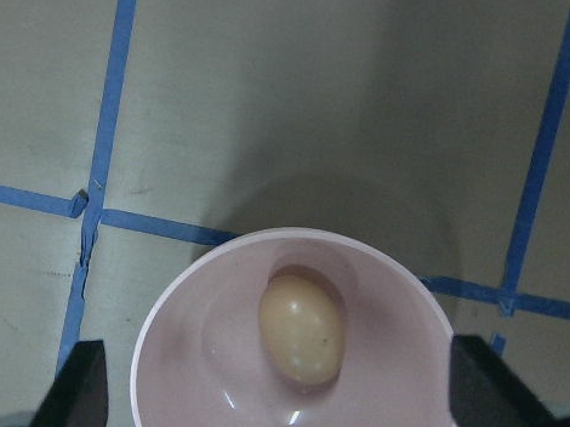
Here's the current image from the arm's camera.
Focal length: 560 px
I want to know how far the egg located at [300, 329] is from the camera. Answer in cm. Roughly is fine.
Approximately 28 cm.

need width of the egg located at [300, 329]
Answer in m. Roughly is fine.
Approximately 0.04 m.

